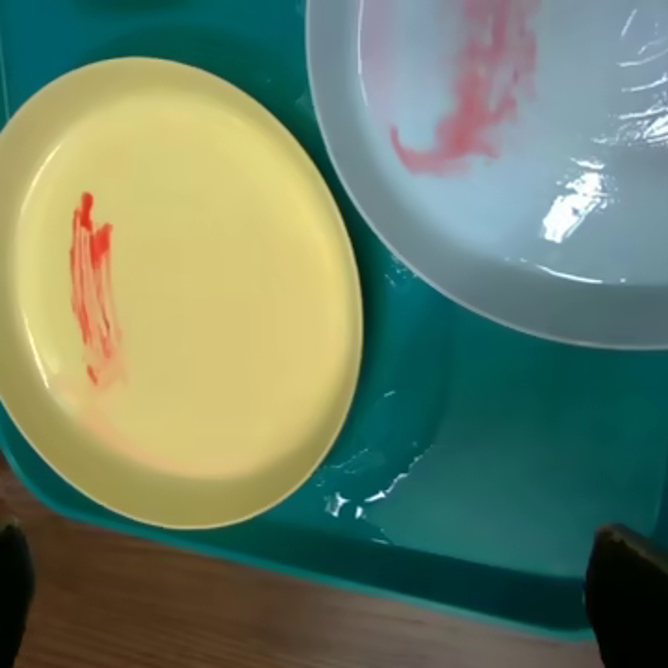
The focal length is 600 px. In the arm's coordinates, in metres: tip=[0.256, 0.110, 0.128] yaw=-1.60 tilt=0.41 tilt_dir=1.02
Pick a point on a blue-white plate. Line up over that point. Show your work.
Blue-white plate: pixel (644, 167)
Going straight down, the gripper lands at: (441, 350)
Gap right in the picture ~ 0.059 m
Gap up in the picture ~ 0.063 m
Picture right, in the arm's axes = (cos(yaw), sin(yaw)) = (cos(-1.60), sin(-1.60)) = (-0.029, -1.000)
Picture up, in the arm's axes = (-sin(yaw), cos(yaw)) = (1.000, -0.029)
Move = gap right * picture right + gap up * picture up = 0.059 * (-0.029, -1.000) + 0.063 * (1.000, -0.029) = (0.061, -0.061) m
New position = tip + move = (0.256, 0.110) + (0.061, -0.061) = (0.317, 0.049) m
Length of the move = sqrt(0.061**2 + (-0.061)**2) = 0.086 m
Lined up before the move (within 0.02 m)? 0.086 >= 0.02, so no
